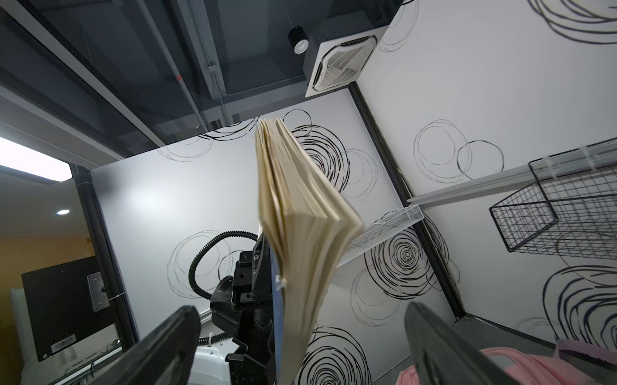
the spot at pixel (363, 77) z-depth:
87 cm
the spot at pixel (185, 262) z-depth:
70 cm
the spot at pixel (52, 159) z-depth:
56 cm
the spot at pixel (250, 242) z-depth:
74 cm
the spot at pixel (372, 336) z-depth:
76 cm
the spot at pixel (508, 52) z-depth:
45 cm
